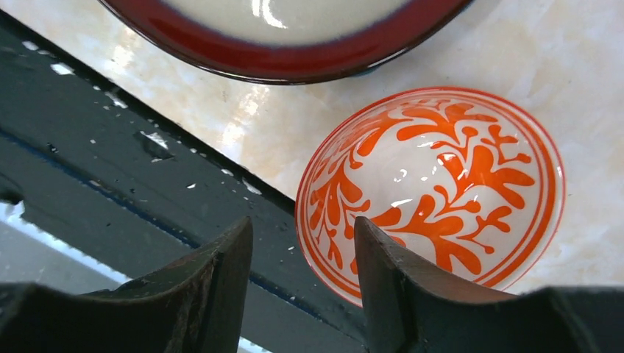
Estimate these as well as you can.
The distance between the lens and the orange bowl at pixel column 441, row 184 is 16.7 centimeters.
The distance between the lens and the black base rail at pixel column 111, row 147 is 19.4 centimeters.
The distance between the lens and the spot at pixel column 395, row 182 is 17.3 centimeters.
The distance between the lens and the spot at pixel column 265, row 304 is 23.4 centimeters.
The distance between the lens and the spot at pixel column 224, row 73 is 13.9 centimeters.
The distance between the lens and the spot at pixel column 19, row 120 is 18.8 centimeters.
